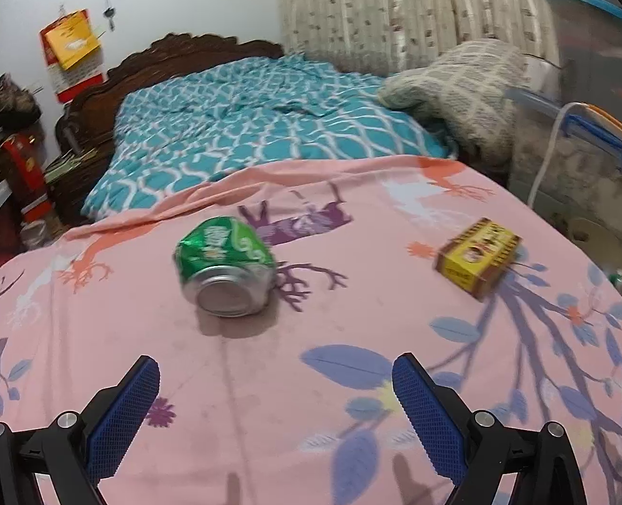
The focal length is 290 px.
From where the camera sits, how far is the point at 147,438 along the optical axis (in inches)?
6.01

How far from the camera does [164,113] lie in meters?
1.372

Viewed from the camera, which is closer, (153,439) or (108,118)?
(153,439)

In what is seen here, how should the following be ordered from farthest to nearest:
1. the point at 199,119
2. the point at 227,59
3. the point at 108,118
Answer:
the point at 227,59 > the point at 108,118 > the point at 199,119

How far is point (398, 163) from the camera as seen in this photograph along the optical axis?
0.525m

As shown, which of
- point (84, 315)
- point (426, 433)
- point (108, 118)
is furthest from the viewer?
point (108, 118)

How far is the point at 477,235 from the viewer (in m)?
0.293

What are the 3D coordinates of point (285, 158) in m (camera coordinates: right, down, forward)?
(-0.047, -0.187, 0.556)

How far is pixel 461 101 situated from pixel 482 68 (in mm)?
194

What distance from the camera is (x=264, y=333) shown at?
0.761 ft

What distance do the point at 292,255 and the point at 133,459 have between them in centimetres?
25.0

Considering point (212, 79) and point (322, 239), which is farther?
point (212, 79)

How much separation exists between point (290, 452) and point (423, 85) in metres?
0.770

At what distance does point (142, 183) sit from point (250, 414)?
20.98 inches

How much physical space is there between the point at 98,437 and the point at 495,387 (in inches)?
9.58

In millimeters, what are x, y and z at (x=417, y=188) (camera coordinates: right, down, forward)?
(177, -108, 458)

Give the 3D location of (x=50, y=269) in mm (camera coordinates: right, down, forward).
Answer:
(-423, 17, 339)

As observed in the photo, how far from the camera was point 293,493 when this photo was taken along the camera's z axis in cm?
13.1

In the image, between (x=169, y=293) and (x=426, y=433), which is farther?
(x=169, y=293)

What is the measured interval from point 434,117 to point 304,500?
33.67 inches

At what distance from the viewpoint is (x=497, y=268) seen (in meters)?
0.250

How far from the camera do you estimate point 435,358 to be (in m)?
0.204

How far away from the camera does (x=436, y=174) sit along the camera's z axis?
0.508m
